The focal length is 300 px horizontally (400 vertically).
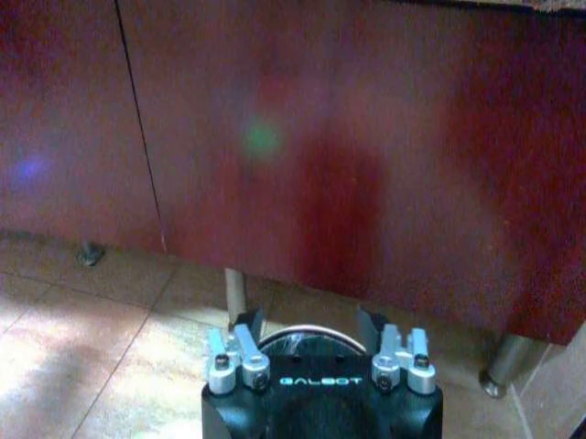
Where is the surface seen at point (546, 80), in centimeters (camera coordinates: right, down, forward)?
(32.2, -14.0, 38.0)

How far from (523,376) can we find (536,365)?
48 mm

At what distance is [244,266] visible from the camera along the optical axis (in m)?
0.61

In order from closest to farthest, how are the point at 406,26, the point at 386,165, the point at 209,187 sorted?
the point at 406,26 → the point at 386,165 → the point at 209,187

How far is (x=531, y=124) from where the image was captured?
406mm

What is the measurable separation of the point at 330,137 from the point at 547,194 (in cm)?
33.0

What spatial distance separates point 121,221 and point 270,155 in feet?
1.18

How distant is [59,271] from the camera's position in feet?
2.95

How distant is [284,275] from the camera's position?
1.972 ft

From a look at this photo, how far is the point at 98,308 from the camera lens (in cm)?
81.6

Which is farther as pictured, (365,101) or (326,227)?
(326,227)

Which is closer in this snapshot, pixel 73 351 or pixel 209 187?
pixel 209 187

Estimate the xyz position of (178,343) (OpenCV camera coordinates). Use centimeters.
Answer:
(-30.1, 22.7, 76.0)

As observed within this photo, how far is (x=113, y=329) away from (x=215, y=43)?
0.64 m

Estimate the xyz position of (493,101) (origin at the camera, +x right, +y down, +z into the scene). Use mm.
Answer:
(268, -126, 401)

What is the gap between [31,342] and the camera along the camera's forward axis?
2.428 ft

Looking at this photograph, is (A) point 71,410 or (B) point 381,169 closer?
(B) point 381,169

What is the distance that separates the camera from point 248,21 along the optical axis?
1.349 ft

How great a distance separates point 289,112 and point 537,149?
1.172 ft

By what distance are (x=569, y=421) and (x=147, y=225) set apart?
86.1 centimetres

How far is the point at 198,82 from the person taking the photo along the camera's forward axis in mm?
463

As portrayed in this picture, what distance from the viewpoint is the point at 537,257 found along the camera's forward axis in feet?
1.61

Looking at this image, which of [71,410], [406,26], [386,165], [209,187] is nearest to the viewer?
[406,26]
